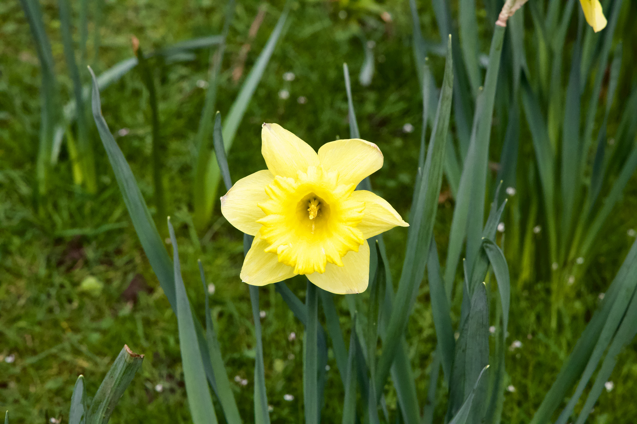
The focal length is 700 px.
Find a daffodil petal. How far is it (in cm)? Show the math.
Location: (246, 201)
Opposite edges: (236, 227), (260, 171)
Apparent size = sqrt((260 - 236)^2 + (227 - 171)^2) = 61 px
Real size: about 2.9 cm
Distance = focal length * real size / apparent size = 700 * 2.9 / 61 = 33.3 cm
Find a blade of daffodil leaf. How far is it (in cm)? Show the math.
Location: (419, 225)
Opposite edges: (383, 385), (450, 37)
Apparent size = sqrt((450 - 383)^2 + (385 - 37)^2) = 354 px
Real size: about 18.3 cm
Distance = focal length * real size / apparent size = 700 * 18.3 / 354 = 36.2 cm
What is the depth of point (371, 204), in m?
0.332
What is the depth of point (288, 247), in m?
0.325
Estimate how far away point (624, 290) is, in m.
0.355
